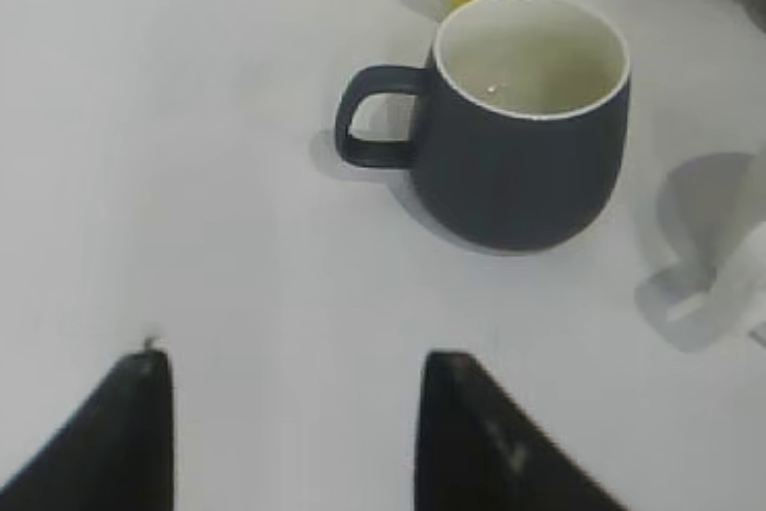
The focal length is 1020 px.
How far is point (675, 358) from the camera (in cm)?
40.0
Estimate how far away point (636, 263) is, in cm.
43.3
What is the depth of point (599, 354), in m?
0.403
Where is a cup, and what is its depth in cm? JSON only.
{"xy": [510, 156], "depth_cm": 39.6}
